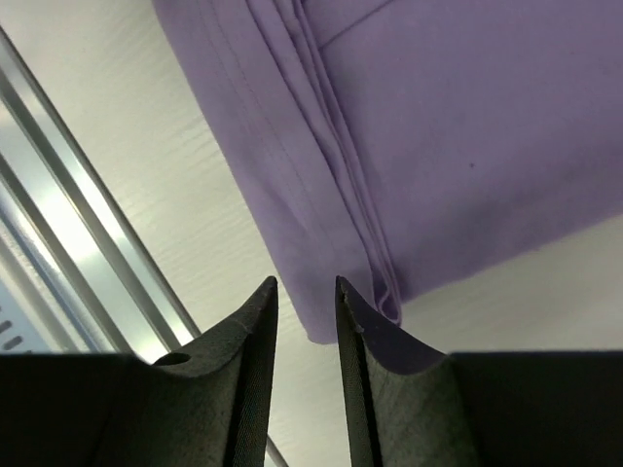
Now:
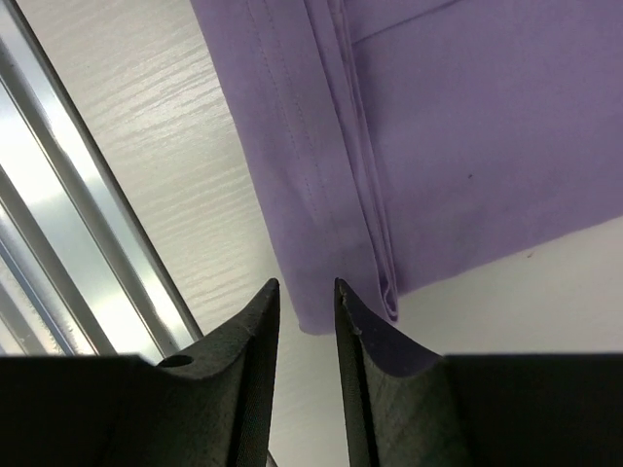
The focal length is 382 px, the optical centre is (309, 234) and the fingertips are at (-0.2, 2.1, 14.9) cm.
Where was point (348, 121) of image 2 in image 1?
[319, 126]
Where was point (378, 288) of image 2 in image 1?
[372, 296]
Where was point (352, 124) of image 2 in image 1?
[325, 128]
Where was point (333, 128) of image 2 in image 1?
[306, 137]
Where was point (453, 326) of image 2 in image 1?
[461, 329]
